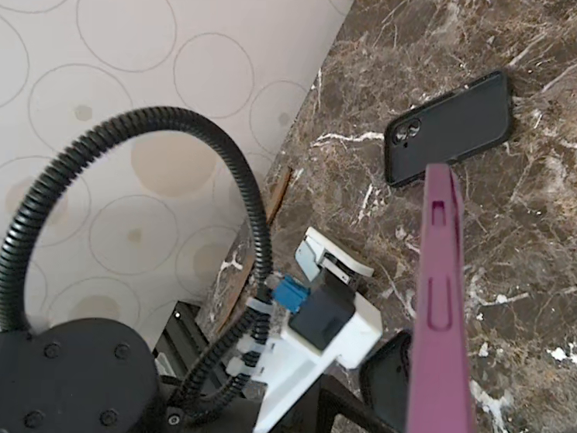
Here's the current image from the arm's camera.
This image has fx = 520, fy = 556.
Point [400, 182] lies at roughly 512 millimeters from the camera.
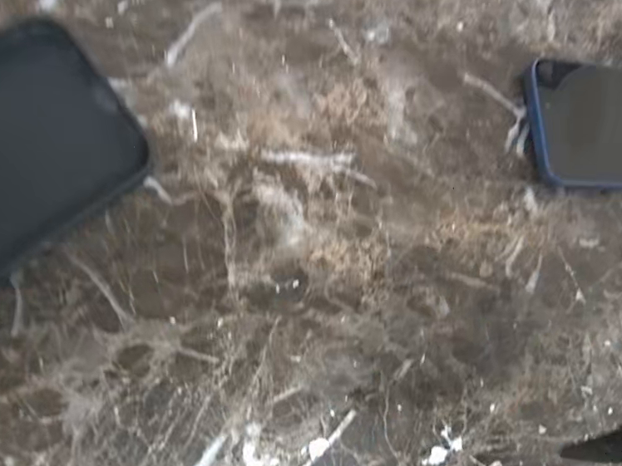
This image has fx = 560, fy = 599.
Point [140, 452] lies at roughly 211 millimeters from the camera.
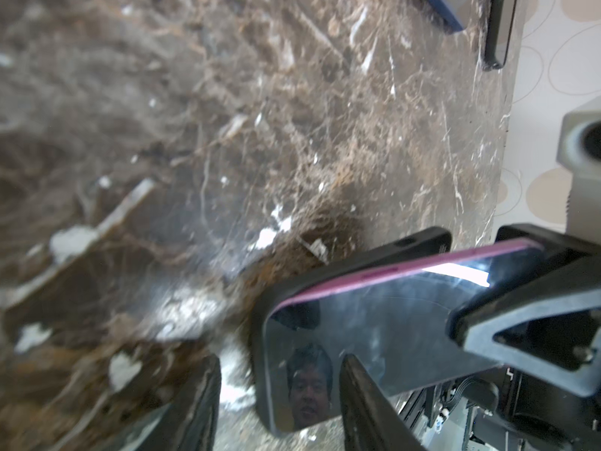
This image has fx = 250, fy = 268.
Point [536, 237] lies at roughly 163 millimeters from the camera.
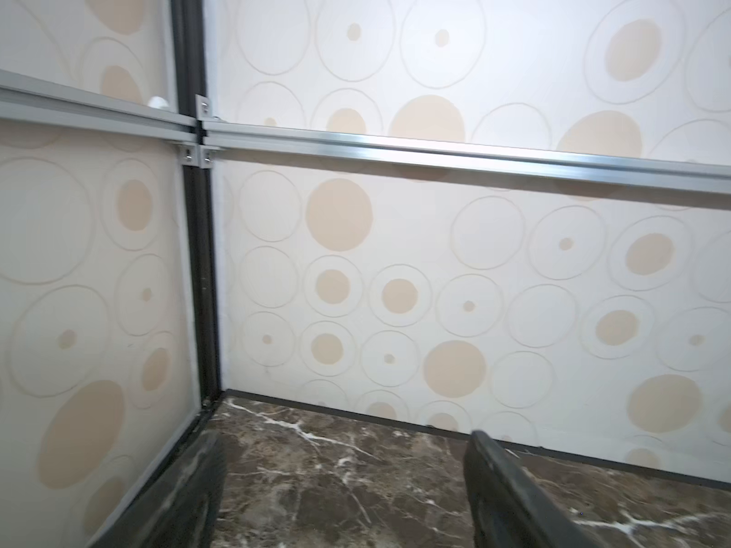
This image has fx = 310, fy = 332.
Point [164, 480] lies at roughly 70 millimeters from the camera.
